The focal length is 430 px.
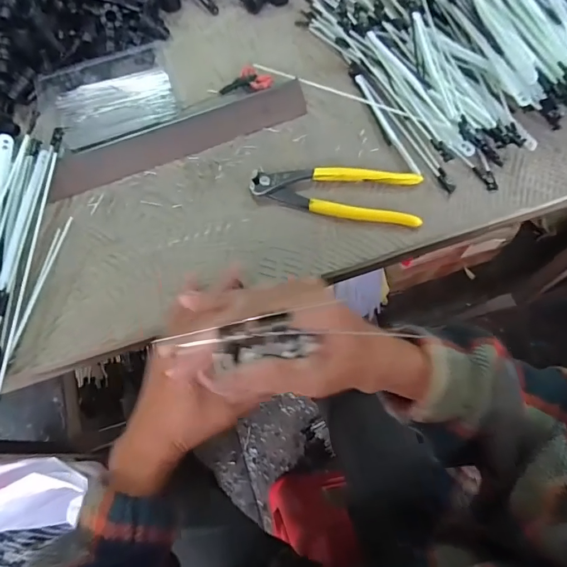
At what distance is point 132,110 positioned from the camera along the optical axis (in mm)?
481

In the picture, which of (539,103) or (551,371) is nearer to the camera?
(551,371)

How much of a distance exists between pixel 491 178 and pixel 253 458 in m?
0.906

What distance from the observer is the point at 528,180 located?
1.430 feet

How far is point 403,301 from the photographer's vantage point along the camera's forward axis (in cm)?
127.3

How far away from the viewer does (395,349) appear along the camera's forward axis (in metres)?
0.296

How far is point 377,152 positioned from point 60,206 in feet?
1.084

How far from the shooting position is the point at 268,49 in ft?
1.705

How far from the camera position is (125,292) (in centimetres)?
40.0

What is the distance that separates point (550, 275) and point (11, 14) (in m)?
1.033

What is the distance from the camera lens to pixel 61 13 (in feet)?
1.606

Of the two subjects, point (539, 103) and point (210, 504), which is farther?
point (210, 504)

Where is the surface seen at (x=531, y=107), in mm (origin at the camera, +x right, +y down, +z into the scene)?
(249, -177, 435)

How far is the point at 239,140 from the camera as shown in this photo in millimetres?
463

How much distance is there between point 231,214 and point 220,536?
0.382 metres

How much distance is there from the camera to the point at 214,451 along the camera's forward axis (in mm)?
1104

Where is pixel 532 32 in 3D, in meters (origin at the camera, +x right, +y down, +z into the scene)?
(0.247, -0.249, 0.428)

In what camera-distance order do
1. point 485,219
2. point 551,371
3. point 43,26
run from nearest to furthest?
point 551,371 < point 485,219 < point 43,26

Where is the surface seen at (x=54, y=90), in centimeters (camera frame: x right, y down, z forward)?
(-25.6, -21.6, 48.5)

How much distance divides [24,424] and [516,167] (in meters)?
1.275

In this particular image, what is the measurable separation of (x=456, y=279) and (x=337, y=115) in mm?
928

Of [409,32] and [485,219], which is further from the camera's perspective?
[409,32]

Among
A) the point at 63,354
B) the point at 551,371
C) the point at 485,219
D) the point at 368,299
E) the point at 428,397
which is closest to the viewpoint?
the point at 428,397
